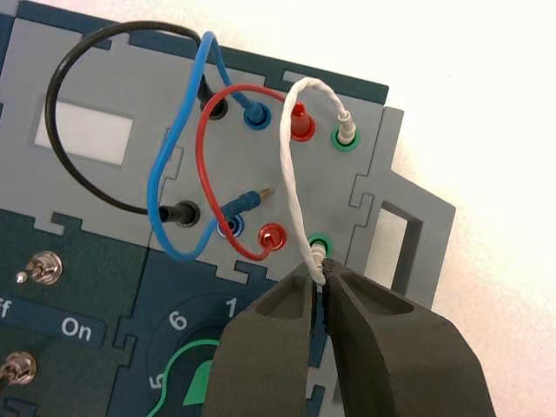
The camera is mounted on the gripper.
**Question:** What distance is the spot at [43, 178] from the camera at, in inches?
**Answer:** 7.8 inches.

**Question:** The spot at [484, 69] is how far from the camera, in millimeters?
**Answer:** 259 millimeters.

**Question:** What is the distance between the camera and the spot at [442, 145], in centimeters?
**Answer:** 26.2 centimeters.

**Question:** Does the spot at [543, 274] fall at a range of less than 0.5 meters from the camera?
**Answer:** Yes.

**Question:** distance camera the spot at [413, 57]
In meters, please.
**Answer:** 0.263 meters.

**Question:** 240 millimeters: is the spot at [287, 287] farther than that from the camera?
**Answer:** No.

